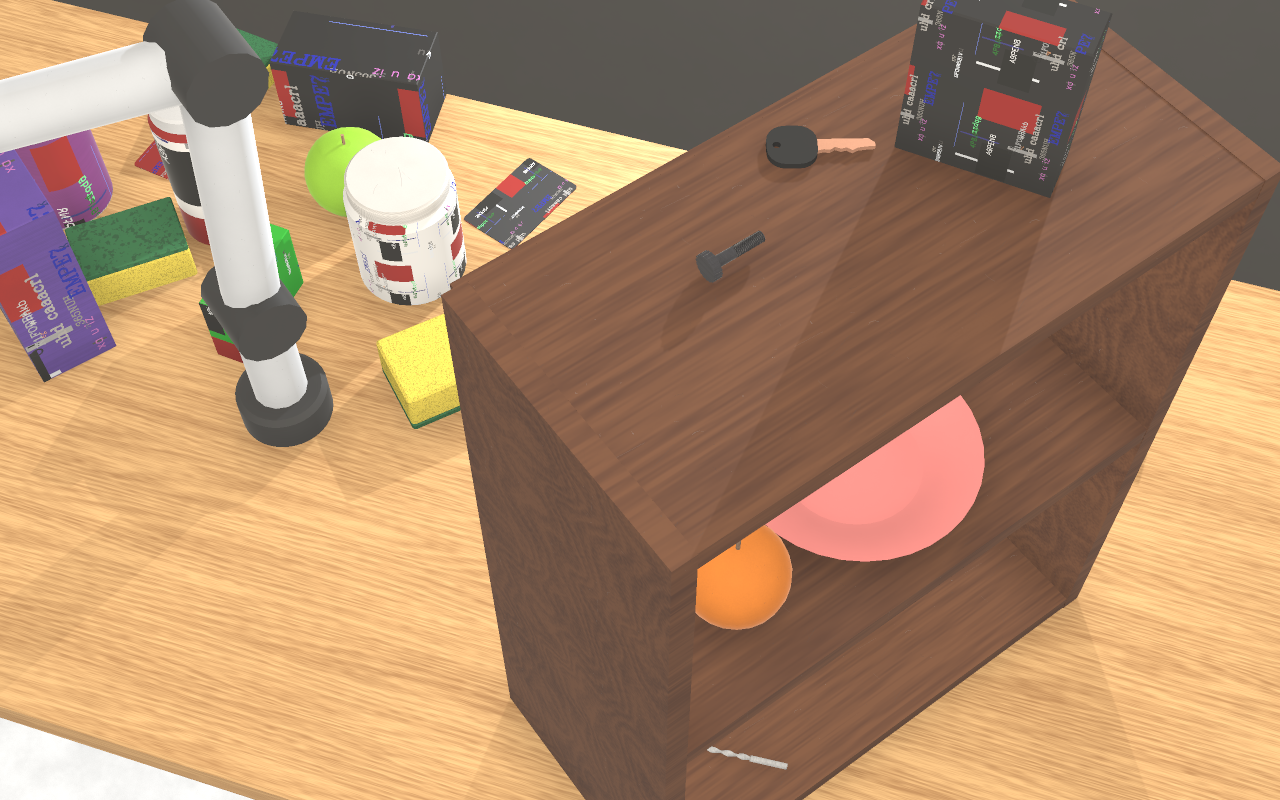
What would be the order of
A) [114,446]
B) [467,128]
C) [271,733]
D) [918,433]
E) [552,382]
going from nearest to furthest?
1. [552,382]
2. [918,433]
3. [271,733]
4. [114,446]
5. [467,128]

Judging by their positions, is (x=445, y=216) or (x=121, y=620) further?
(x=445, y=216)

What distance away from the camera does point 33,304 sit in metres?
1.204

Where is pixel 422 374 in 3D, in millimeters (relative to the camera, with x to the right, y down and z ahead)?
(-163, -19, 1226)

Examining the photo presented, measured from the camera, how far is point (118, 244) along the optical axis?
1296mm

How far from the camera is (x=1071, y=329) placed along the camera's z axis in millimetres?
978

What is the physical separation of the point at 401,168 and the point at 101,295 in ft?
0.886

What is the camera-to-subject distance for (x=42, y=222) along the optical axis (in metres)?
1.153

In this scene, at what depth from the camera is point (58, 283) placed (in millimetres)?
1204

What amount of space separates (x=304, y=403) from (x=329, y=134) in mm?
243

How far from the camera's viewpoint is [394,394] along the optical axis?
4.145 ft

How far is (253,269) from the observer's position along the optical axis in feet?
3.558

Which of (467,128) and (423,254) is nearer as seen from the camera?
(423,254)

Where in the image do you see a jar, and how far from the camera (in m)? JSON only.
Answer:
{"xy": [404, 220], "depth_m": 1.223}

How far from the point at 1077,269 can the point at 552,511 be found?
0.879 feet

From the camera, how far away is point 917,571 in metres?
0.914

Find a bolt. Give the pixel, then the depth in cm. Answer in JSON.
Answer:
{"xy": [715, 262], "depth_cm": 73.8}

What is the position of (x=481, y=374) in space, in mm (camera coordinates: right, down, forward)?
(-73, -12, 756)

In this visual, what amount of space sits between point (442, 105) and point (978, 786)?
2.407 ft
